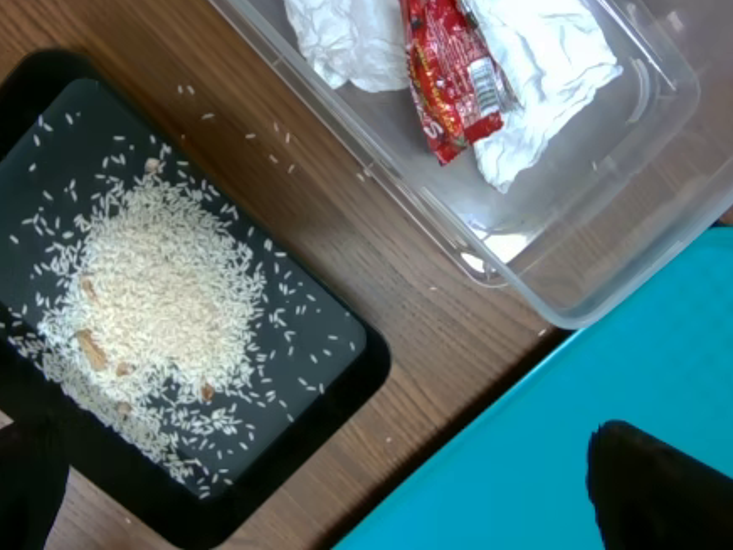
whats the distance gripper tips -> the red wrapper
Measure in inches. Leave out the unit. 10.6
